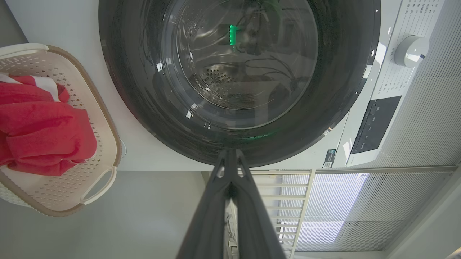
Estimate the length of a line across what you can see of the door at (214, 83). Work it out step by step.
Actual span: about 46.2 cm
Edge pixels: (114, 83), (359, 83)
Span in the image = 359 - 114 = 245 px
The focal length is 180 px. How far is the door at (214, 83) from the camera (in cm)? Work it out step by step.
Depth = focal length * actual span / span in the image = 180 * 46.2 / 245 = 33.9 cm
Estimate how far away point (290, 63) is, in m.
0.350
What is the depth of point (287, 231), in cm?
195.9
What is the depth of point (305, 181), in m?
1.630
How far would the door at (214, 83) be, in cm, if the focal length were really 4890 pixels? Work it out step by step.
Depth = focal length * actual span / span in the image = 4890 * 46.2 / 245 = 922.1 cm
